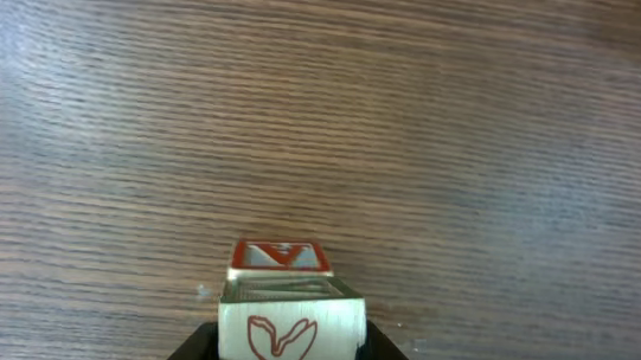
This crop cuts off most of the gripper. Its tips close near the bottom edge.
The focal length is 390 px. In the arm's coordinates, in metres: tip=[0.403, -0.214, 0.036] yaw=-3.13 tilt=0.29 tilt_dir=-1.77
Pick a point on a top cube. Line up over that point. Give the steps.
Top cube: pixel (292, 355)
Where the gripper would land: (286, 342)
Gap right in the picture ≈ 0.000 m
Gap up in the picture ≈ 0.004 m
Picture right, in the arm's axes = (cos(yaw), sin(yaw)) = (cos(-3.13), sin(-3.13)) = (-1.000, -0.012)
Picture up, in the arm's axes = (-sin(yaw), cos(yaw)) = (0.012, -1.000)
Move = gap right * picture right + gap up * picture up = 0.000 * (-1.000, -0.012) + 0.004 * (0.012, -1.000) = (0.000, -0.004) m
Goal = tip + move = (0.403, -0.214) + (0.000, -0.004) = (0.403, -0.218) m
Length of the move = sqrt(0.000^2 + (-0.004)^2) = 0.004 m
Already lined up (within 0.02 m)? 0.004 < 0.02, so yes
